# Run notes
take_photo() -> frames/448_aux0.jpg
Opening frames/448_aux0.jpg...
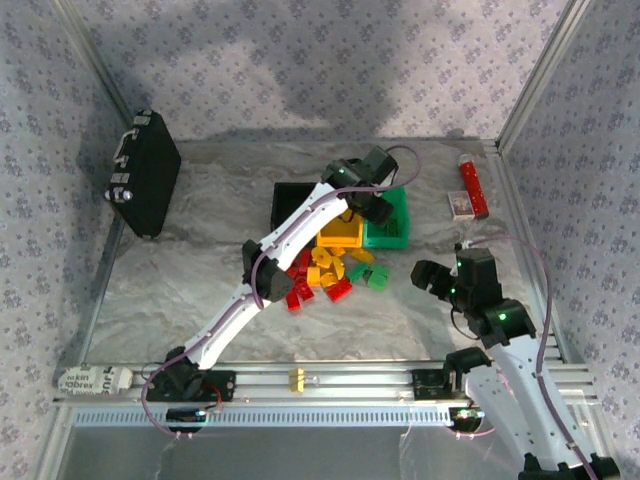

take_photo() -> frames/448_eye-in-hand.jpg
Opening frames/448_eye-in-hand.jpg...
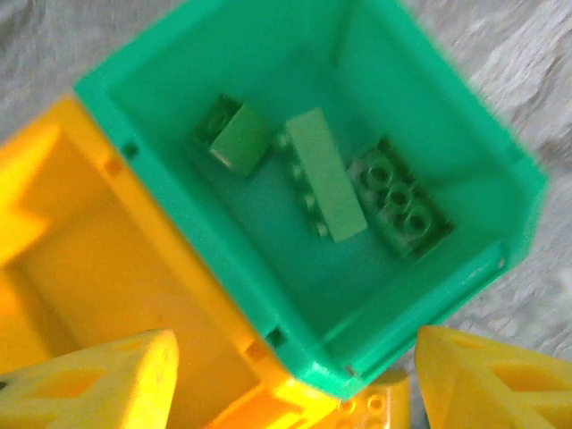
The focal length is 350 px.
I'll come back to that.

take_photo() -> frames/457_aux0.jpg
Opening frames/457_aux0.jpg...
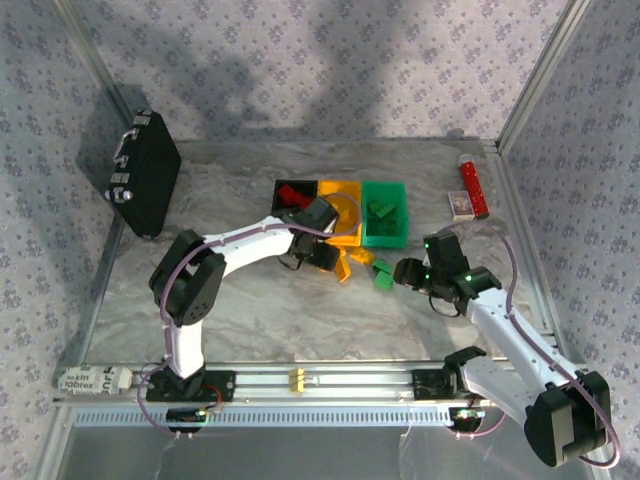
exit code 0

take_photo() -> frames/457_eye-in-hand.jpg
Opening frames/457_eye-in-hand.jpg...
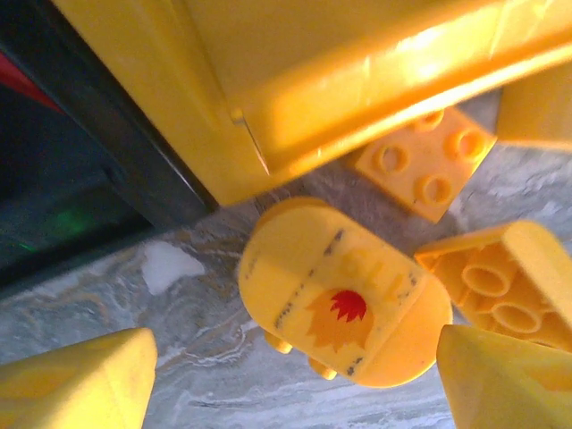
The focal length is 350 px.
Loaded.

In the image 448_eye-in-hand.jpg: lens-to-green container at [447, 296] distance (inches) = 6
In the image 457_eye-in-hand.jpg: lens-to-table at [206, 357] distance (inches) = 5
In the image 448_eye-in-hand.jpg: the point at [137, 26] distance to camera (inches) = 8
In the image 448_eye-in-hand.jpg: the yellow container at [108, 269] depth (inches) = 8
